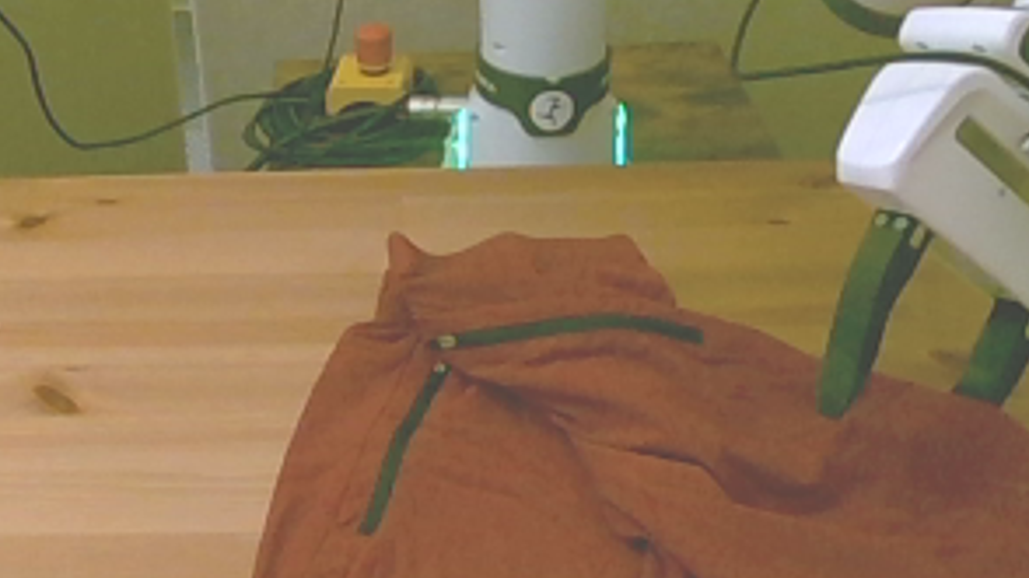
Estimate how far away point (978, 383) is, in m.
0.698
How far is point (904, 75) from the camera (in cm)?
64.3
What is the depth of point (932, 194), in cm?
63.9
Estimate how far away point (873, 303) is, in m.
0.651
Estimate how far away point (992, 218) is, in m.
0.661
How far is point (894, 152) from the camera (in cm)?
62.4
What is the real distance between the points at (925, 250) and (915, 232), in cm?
1.2
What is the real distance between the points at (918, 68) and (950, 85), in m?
0.020
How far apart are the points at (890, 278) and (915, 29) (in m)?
0.123
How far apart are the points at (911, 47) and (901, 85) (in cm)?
4.0
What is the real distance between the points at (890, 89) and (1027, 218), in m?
0.103
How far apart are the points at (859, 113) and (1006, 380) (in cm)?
16.7
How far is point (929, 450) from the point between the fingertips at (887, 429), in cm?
4.0
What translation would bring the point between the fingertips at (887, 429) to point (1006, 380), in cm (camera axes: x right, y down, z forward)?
6.8, -2.3, 1.8
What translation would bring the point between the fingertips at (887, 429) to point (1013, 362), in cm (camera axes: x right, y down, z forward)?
7.1, -3.2, 1.8
